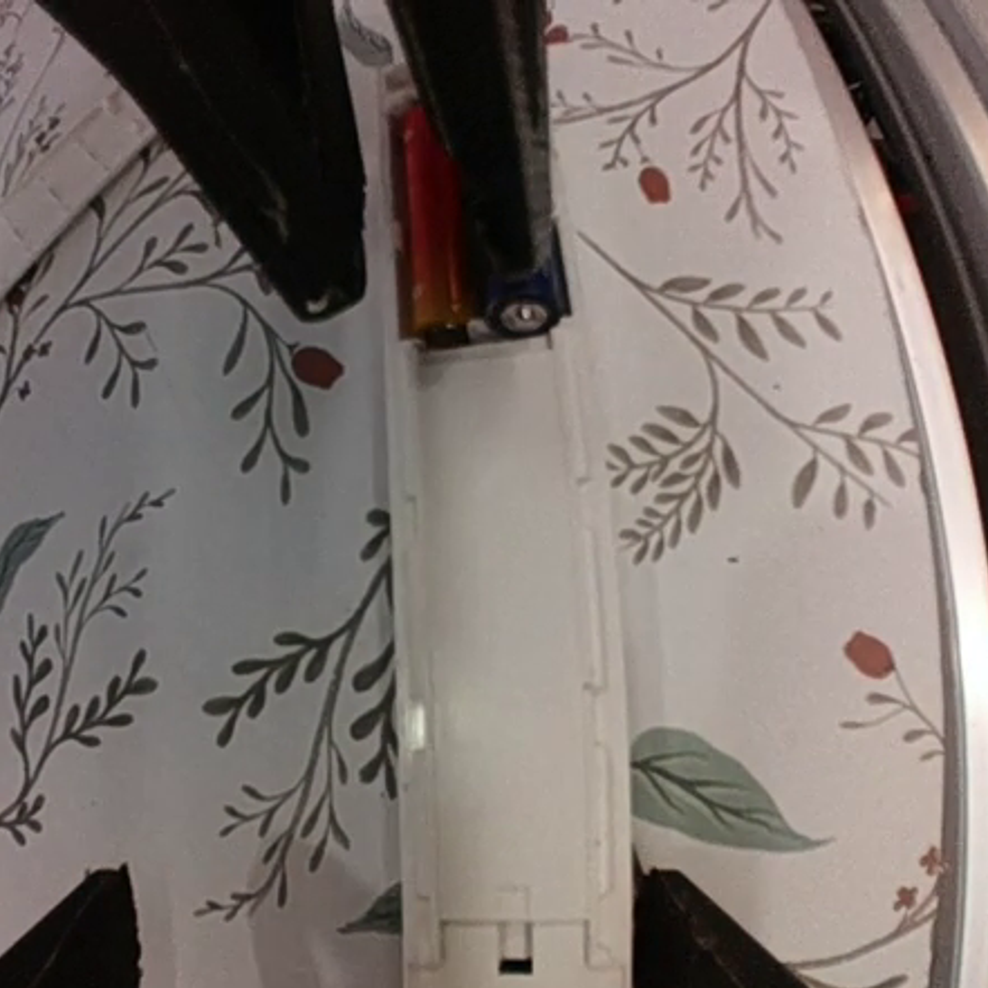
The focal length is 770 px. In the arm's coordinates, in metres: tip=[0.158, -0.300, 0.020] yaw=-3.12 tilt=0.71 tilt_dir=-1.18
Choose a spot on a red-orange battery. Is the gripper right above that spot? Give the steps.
Red-orange battery: pixel (442, 303)
Spot straight below the gripper: (386, 913)
Gap right in the image ≈ 0.011 m
Gap up in the image ≈ 0.083 m
Image right, in the arm's axes = (cos(yaw), sin(yaw)) = (cos(-3.12), sin(-3.12)) = (-1.000, -0.022)
Image up, in the arm's axes = (-sin(yaw), cos(yaw)) = (0.022, -1.000)
Move = gap right × image right + gap up × image up = 0.011 × (-1.000, -0.022) + 0.083 × (0.022, -1.000) = (-0.009, -0.083) m
Target = tip + move = (0.158, -0.300) + (-0.009, -0.083) = (0.149, -0.383) m
Distance to move = √((-0.009)² + (-0.083)²) = 0.083 m
Lined up (within 0.02 m)? 0.083 ≥ 0.02, so no
